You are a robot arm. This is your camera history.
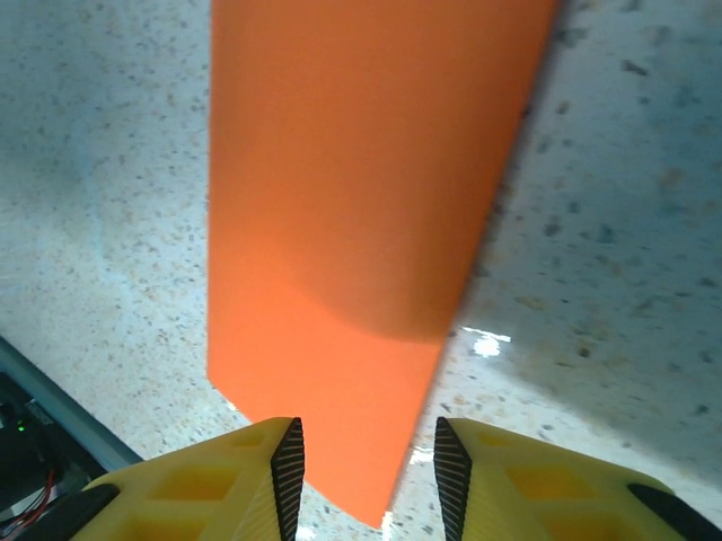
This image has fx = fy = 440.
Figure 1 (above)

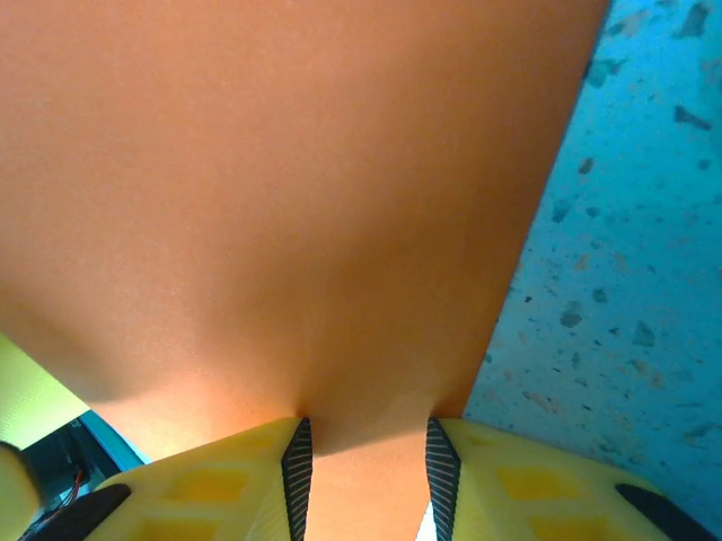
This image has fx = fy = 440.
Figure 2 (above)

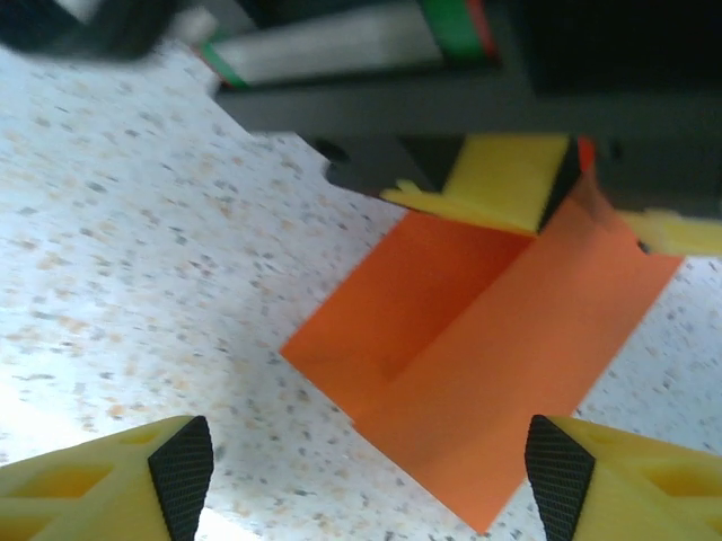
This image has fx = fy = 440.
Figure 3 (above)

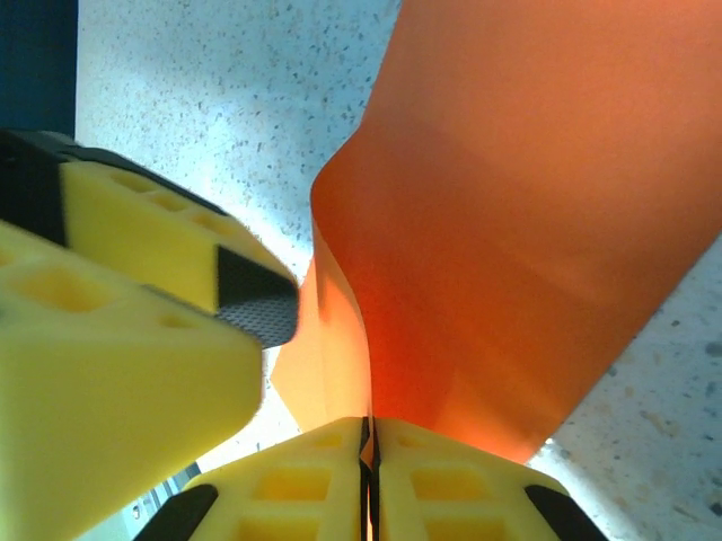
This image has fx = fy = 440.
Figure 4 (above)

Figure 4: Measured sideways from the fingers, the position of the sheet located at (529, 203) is 3.5 cm to the right.
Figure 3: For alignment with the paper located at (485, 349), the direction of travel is right.
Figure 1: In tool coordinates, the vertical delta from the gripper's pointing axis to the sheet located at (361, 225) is 3.3 cm up.
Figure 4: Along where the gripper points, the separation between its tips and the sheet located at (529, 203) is 2.6 cm.
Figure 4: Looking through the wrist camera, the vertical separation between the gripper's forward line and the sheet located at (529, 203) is 4.3 cm up.
